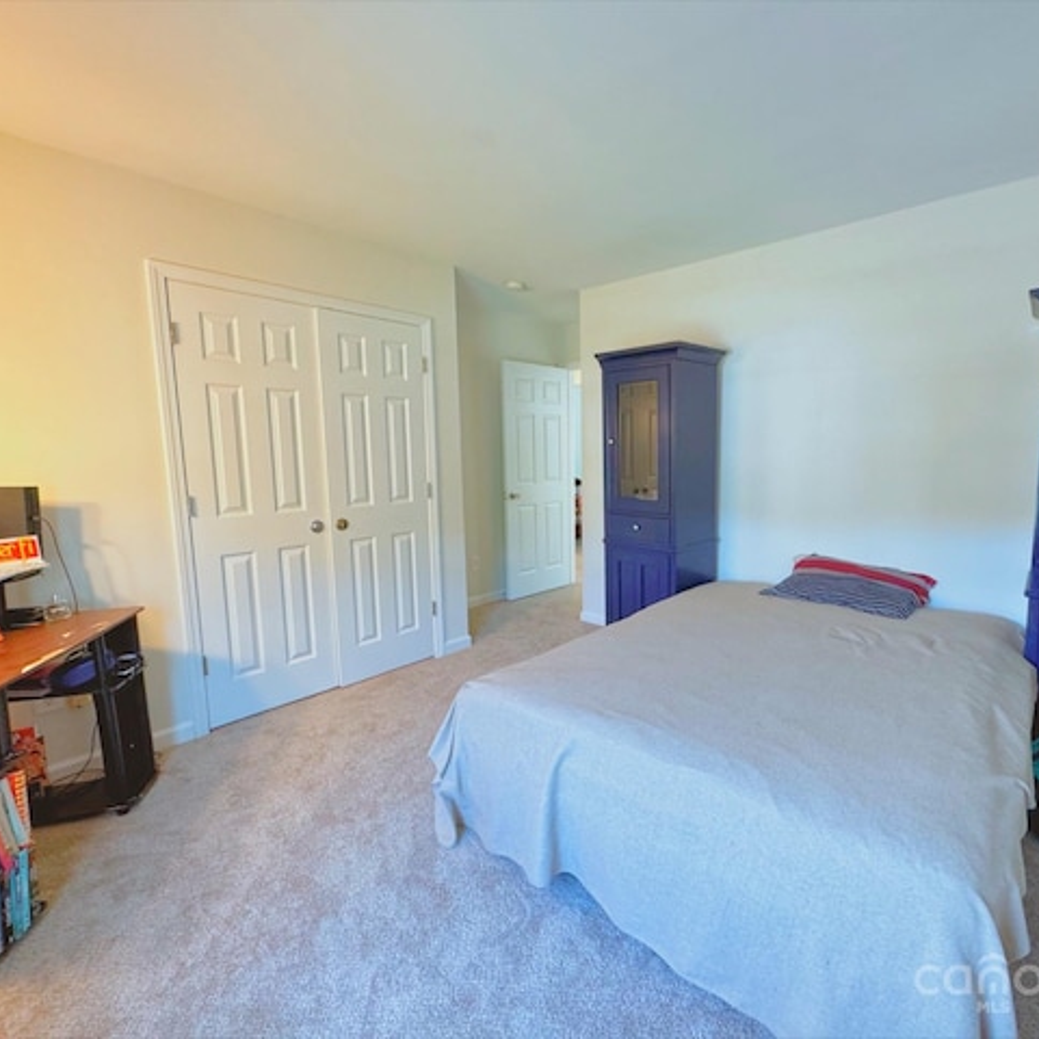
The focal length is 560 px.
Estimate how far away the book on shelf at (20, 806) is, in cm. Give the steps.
Endpoints: (9, 771), (30, 841)
True size ~ 20.5 cm
Size in the image = sqrt((30 - 9)**2 + (841 - 771)**2) = 73 px
Distance = focal length * true size / size in the image = 560 * 20.5 / 73 = 157.3 cm
